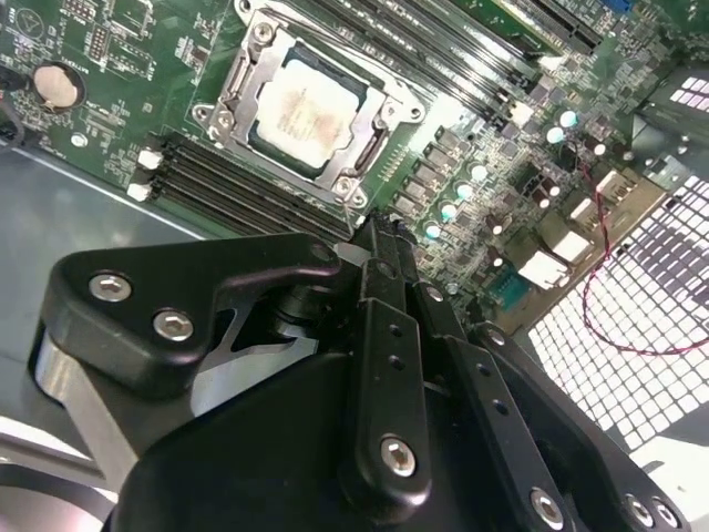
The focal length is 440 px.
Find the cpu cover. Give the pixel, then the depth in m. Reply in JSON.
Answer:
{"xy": [246, 69], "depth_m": 0.207}

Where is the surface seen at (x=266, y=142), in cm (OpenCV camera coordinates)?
(-4.5, -6.3, 22.8)

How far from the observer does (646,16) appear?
197mm

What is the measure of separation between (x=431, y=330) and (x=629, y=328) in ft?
0.444

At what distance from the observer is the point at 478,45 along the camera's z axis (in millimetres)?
204

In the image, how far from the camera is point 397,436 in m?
0.066

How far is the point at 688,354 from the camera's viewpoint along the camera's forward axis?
165mm

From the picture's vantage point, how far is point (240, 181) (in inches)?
9.48

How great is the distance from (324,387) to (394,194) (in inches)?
7.13

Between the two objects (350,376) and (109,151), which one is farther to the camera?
(109,151)

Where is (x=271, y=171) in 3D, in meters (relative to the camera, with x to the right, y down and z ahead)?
(-0.044, -0.050, 0.239)

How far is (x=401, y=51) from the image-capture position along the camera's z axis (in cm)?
20.6

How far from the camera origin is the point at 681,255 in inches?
7.33

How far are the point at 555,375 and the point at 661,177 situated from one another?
0.109m

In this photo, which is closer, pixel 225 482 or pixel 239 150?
pixel 225 482

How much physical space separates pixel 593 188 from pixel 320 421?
215mm

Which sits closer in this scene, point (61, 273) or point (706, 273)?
point (61, 273)

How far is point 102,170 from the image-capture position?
24.1 centimetres
